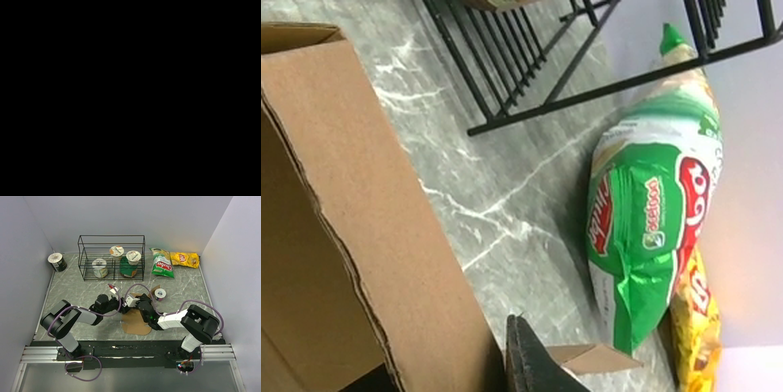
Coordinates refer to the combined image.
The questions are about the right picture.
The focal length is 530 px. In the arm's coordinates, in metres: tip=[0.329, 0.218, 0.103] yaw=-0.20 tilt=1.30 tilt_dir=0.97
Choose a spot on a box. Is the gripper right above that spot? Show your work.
Box: pixel (362, 198)
Going straight down, the gripper lands at: (340, 337)
Error right in the picture ≈ -0.060 m (measured parallel to the ground, though from here the point appears right of the landing spot)
Error up in the picture ≈ 0.016 m
Picture right, in the arm's axes = (cos(yaw), sin(yaw)) = (cos(-0.20), sin(-0.20)) = (0.980, -0.199)
Picture up, in the arm's axes = (-sin(yaw), cos(yaw)) = (0.199, 0.980)
Move = error right × picture right + error up × picture up = -0.060 × (0.980, -0.199) + 0.016 × (0.199, 0.980) = (-0.056, 0.028) m
Goal = tip + move = (0.329, 0.218) + (-0.056, 0.028) = (0.273, 0.246) m
Distance to move = √((-0.056)² + 0.028²) = 0.063 m
Lined up (within 0.02 m)? 0.063 ≥ 0.02, so no
